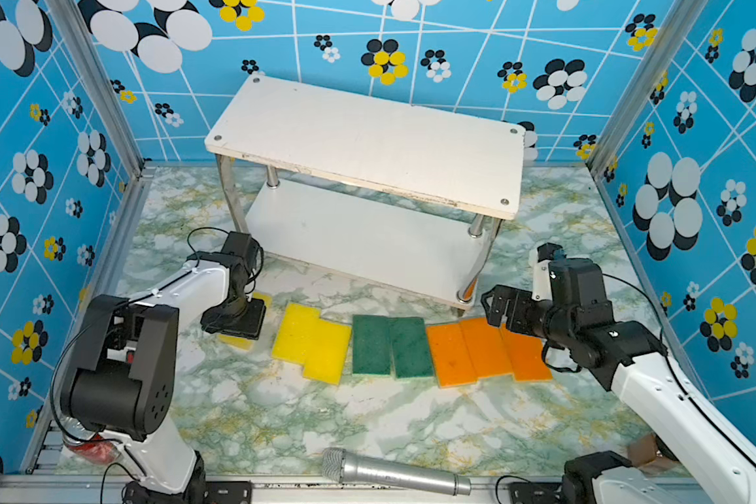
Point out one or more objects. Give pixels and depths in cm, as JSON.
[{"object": "white two-tier shelf", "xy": [412, 212], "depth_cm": 105.9}, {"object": "silver microphone", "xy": [339, 465], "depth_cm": 75.4}]
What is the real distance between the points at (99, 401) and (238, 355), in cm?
45.4
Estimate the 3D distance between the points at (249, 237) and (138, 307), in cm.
30.7
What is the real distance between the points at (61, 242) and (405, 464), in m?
0.77
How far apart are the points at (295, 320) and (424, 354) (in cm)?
25.6
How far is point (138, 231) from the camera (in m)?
1.10
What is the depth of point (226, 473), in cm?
79.0
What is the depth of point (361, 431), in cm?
82.9
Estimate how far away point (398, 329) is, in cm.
93.0
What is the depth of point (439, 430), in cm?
83.0
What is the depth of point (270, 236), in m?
1.00
